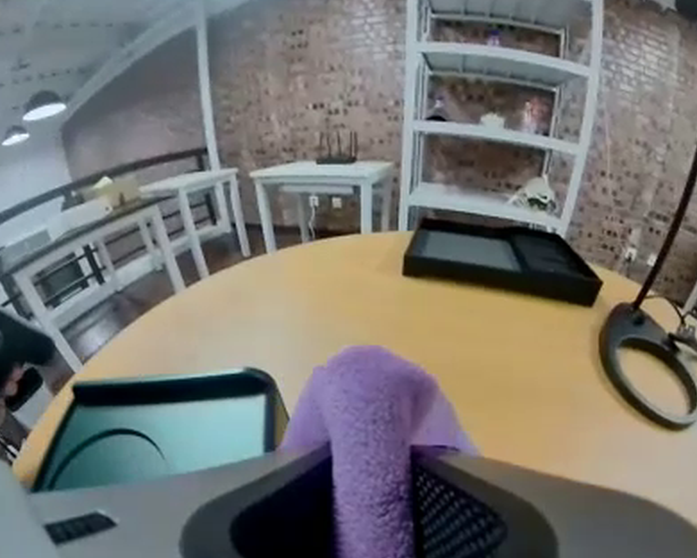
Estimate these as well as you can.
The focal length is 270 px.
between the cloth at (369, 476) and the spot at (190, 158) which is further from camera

The spot at (190, 158).

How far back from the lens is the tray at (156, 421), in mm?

123 mm.

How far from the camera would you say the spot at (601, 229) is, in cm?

166 cm.

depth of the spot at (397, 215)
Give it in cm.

233 cm.

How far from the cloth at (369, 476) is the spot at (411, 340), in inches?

8 in.

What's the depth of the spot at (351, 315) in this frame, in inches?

13 in.

